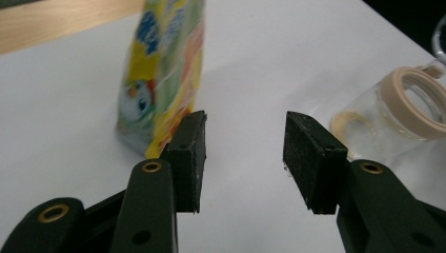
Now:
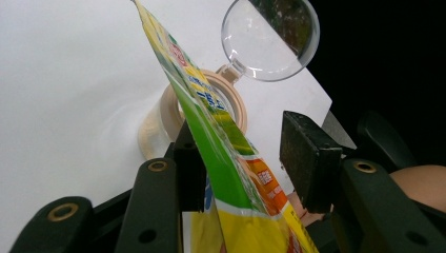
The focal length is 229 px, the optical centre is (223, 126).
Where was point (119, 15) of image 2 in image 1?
[295, 42]
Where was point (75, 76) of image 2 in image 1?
[278, 85]
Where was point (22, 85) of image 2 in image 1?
[251, 91]
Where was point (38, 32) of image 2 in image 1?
[253, 56]
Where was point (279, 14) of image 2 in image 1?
out of view
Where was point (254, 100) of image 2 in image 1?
hidden
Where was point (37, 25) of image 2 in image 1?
[251, 52]
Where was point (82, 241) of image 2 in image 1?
on the gripper
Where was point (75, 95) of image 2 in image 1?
[281, 98]
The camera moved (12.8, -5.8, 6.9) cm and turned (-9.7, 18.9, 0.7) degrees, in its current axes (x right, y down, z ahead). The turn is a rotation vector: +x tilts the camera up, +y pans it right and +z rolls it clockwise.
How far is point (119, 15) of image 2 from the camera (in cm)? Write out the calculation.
In image 1: (295, 42)
Lens distortion: small
With the camera's turn undone = (295, 42) rotated by (9.7, -18.9, -0.7) degrees = (218, -1)
Parallax in x = 218 − 119 = 99 px
Pixels from centre = 218 − 223 = -5 px
Depth = (focal length × move right − pixels from centre × move ahead) ÷ parallax = (229 × 12.8 − (-5) × 6.9) ÷ 99 = (2931.2 − (-34.5)) ÷ 99 = 2965.7 ÷ 99 = 30.0 cm
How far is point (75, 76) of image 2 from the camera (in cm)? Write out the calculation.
In image 1: (278, 85)
Lens distortion: small
With the camera's turn undone = (278, 85) rotated by (9.7, -18.9, -0.7) degrees = (201, 44)
Parallax in x = 201 − 75 = 126 px
Pixels from centre = 201 − 223 = -22 px
Depth = (focal length × move right − pixels from centre × move ahead) ÷ parallax = (229 × 12.8 − (-22) × 6.9) ÷ 126 = (2931.2 − (-151.8)) ÷ 126 = 3083 ÷ 126 = 24.5 cm
